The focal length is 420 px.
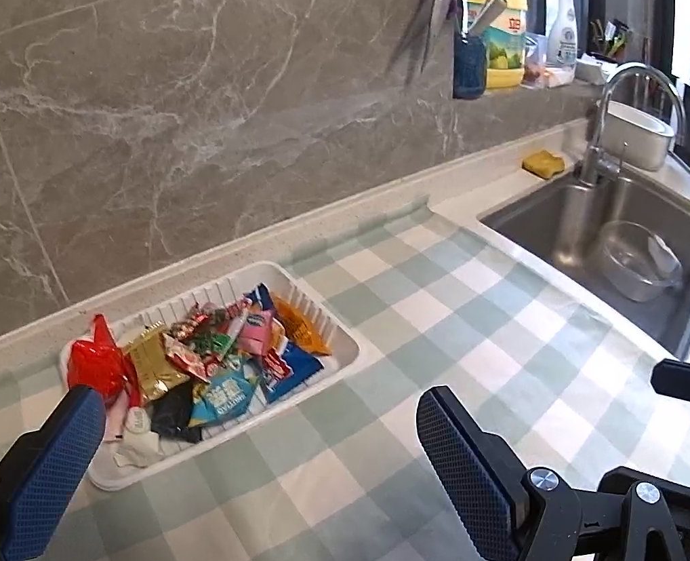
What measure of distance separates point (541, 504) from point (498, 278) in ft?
1.619

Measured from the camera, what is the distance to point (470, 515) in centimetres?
8.2

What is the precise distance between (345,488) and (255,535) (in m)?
0.081

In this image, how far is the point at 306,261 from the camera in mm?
548

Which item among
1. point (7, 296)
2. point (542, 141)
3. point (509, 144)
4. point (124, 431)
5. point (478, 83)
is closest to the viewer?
point (124, 431)

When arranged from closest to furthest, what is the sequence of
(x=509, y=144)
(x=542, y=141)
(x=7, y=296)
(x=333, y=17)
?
(x=7, y=296), (x=333, y=17), (x=509, y=144), (x=542, y=141)

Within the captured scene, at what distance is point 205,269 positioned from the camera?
461 millimetres

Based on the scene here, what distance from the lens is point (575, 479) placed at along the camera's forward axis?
0.310 metres

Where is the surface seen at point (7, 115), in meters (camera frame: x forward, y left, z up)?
(0.252, 0.281, 0.146)

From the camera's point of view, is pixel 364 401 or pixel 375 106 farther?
pixel 375 106

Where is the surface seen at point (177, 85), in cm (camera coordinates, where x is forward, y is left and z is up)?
(34.6, 15.2, 18.8)

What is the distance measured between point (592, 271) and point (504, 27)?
608 mm

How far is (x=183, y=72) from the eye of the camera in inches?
13.50

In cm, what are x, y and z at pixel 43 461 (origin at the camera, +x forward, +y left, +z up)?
(6.6, 6.1, -4.0)

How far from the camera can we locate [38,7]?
0.729 feet

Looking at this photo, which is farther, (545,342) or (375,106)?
(375,106)

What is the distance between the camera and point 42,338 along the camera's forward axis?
36.3 cm

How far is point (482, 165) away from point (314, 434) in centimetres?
57.8

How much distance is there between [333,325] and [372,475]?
0.158 meters

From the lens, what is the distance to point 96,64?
0.936ft

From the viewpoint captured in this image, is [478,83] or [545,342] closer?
[545,342]

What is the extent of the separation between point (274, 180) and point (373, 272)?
0.169 meters

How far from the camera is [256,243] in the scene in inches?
19.32
